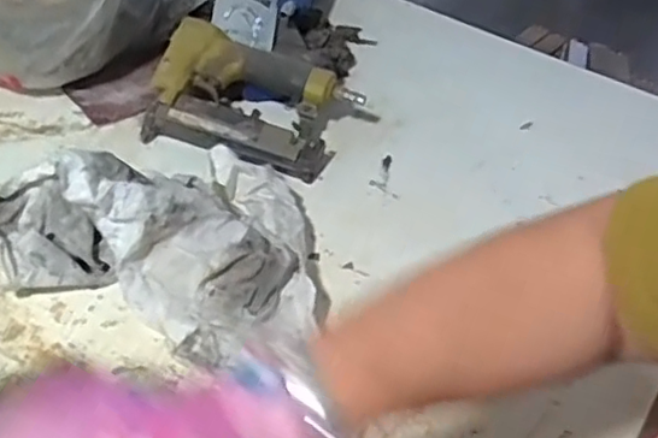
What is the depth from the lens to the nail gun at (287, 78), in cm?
73.0
